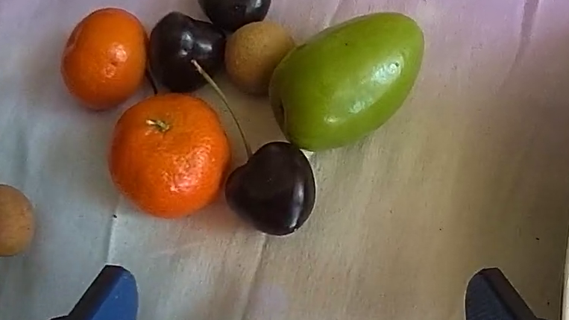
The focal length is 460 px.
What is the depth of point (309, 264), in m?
0.143
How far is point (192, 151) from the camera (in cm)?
13.6
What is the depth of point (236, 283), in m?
0.143
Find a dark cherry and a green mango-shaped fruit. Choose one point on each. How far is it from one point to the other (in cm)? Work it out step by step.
Dark cherry: at (179, 39), depth: about 15.7 cm
Green mango-shaped fruit: at (341, 83), depth: about 13.6 cm
Gap across the image: about 5.8 cm
Depth gap = 15.7 - 13.6 = 2.1 cm
Total distance = sqrt(gap across the image^2 + depth gap^2) = sqrt(5.8^2 + 2.1^2) = 6.2 cm
